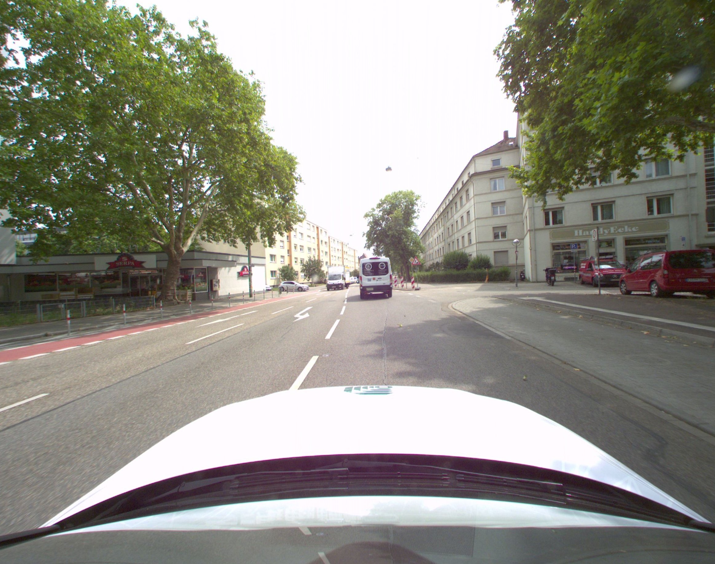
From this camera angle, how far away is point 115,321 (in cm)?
1420

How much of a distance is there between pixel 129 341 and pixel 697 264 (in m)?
18.6

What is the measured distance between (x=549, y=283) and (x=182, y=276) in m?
30.9

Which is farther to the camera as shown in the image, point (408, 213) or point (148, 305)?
point (408, 213)

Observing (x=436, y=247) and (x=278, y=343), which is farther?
(x=436, y=247)

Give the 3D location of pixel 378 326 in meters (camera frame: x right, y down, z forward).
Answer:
(0.61, 1.27, 8.62)

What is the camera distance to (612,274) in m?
19.1

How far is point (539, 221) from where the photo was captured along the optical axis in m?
26.4

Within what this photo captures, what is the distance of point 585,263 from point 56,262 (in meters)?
41.9

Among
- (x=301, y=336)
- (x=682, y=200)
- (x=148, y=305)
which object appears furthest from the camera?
(x=682, y=200)

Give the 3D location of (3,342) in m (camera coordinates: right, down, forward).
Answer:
(-11.59, 1.94, 10.08)

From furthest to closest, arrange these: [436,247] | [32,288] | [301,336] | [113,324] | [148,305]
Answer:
[436,247] → [32,288] → [148,305] → [113,324] → [301,336]

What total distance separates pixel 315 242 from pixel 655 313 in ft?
227

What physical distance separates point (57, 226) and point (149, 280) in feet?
36.5

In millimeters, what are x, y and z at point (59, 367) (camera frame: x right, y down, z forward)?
(-5639, 1595, 5807)

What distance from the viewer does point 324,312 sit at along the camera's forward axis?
491 inches

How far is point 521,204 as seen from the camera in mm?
34768

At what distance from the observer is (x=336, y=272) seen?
3893 cm

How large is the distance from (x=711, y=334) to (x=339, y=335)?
7503 millimetres

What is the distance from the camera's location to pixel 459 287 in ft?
85.1

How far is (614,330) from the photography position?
22.4 ft

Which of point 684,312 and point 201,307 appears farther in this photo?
point 201,307

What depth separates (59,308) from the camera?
61.8ft
